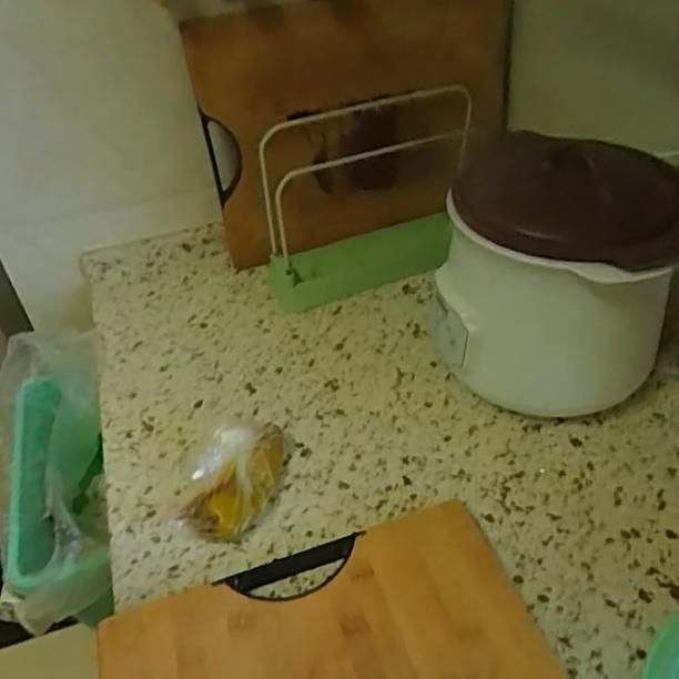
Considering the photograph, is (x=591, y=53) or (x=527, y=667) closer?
(x=527, y=667)

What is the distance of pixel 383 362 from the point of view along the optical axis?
0.686 meters

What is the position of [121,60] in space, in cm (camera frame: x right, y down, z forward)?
(-23.8, -30.4, 69.2)

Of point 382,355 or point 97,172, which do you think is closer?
point 382,355

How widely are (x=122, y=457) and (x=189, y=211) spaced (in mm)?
357

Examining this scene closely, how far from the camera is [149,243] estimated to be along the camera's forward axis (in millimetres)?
824

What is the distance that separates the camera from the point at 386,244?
31.49 inches

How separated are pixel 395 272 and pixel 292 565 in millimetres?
411

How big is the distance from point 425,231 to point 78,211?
1.450ft

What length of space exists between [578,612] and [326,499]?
21.6 cm

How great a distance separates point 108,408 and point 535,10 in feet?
2.530

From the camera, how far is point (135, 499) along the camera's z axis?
570 millimetres

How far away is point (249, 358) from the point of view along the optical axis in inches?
27.70

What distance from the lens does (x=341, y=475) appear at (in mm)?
577

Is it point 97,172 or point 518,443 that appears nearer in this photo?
point 518,443

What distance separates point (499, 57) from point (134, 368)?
0.761 meters

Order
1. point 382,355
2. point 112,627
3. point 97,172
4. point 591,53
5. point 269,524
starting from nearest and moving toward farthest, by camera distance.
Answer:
point 112,627, point 269,524, point 382,355, point 97,172, point 591,53

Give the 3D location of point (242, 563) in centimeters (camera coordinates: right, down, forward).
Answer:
(-7.8, 18.0, 51.0)

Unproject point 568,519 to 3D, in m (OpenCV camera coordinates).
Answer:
(0.191, 0.150, 0.529)

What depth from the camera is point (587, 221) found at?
527 millimetres

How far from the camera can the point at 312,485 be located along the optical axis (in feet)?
1.869

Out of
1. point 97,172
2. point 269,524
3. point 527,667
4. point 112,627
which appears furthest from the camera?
point 97,172

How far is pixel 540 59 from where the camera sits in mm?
975
